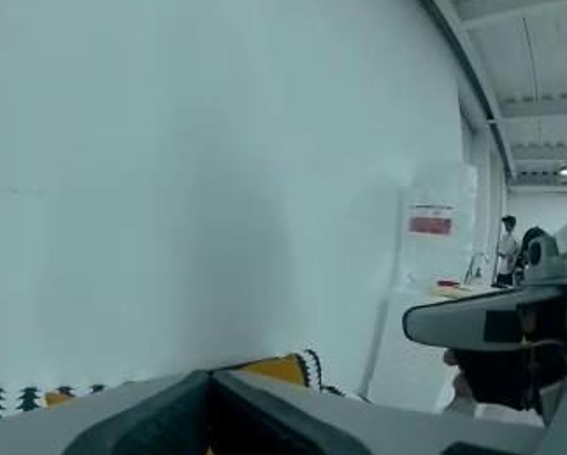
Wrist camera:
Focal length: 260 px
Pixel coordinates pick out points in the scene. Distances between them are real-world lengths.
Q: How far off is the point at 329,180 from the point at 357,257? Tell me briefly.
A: I'd say 0.289m.
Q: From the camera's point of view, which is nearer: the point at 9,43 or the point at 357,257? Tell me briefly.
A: The point at 9,43 is closer.
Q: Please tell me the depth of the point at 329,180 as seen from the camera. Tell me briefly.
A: 0.794m or so.
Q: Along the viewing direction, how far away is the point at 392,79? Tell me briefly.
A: The camera is 1.101m from the point at 392,79.
